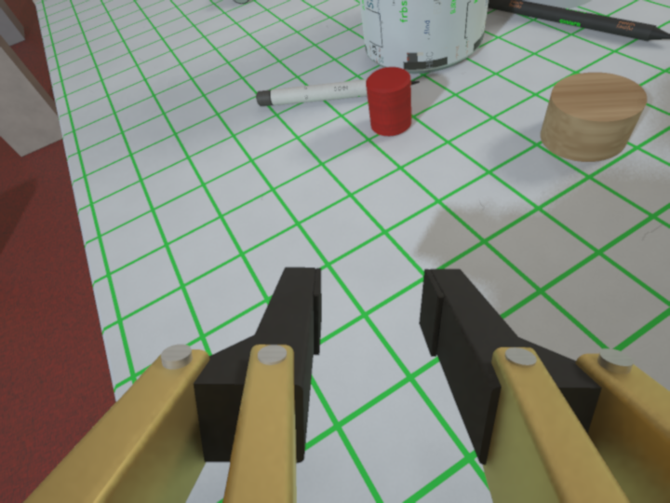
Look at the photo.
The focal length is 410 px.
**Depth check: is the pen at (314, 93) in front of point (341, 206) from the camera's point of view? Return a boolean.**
False

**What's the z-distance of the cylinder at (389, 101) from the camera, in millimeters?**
196 millimeters

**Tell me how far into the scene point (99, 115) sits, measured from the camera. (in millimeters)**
281 millimeters

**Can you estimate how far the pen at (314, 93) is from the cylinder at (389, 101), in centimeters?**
6.1 centimeters

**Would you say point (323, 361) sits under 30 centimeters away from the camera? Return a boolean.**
True

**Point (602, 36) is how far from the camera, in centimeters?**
23.6 centimeters

